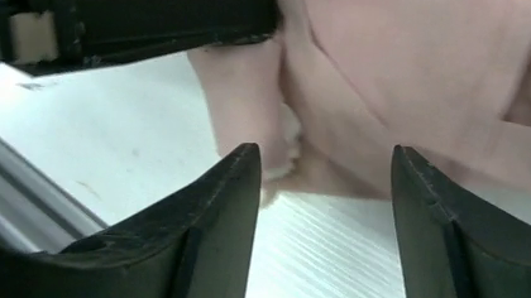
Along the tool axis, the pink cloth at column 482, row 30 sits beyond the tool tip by 0.025 metres.
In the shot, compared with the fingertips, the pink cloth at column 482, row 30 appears higher.
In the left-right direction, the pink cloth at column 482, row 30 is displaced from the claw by 0.049 metres right.
